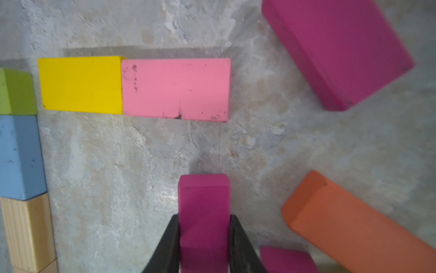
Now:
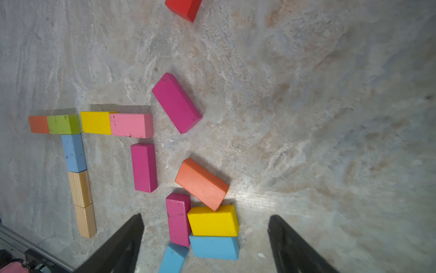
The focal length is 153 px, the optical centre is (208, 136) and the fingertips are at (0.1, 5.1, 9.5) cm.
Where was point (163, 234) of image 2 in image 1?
out of view
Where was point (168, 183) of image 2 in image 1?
[256, 227]
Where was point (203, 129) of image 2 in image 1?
[380, 102]
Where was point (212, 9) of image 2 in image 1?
out of view
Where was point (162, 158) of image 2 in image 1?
[244, 171]
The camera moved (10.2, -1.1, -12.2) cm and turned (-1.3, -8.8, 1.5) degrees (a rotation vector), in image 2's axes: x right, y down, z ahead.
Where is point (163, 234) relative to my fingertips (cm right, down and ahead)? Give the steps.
In image 1: out of view, so can't triangulate
Estimated depth ≈ 23.2 cm
Right of the camera ≈ -6.8 cm
Down from the camera ≈ 13.9 cm
From the fingertips = (right, down, depth) − fingertips = (-6.8, 13.9, 23.2) − (0.1, 5.1, 9.5) = (-6.9, 8.8, 13.7) cm
Between the fingers? no
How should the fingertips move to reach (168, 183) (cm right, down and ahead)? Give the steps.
In image 1: (256, 227)
Lens distortion: small
Corrected for the turn = (256, 227) rotated by (1.3, 8.8, -1.5) degrees = (285, 226)
Parallax in x = 285 − 168 = 117 px
Pixels from centre = 285 − 208 = 77 px
Depth = (focal length × move right − pixels from centre × move ahead) / parallax = (153 × 10.2 − 77 × (-12.2)) / 117 = (1560.6 − (-939.4)) / 117 = 2500 / 117 = 21.4 cm
Right of the camera ≈ -5.6 cm
Down from the camera ≈ 6.2 cm
From the fingertips = (right, down, depth) − fingertips = (-5.6, 6.2, 21.4) − (0.1, 5.1, 9.5) = (-5.7, 1.1, 11.9) cm
Between the fingers? no
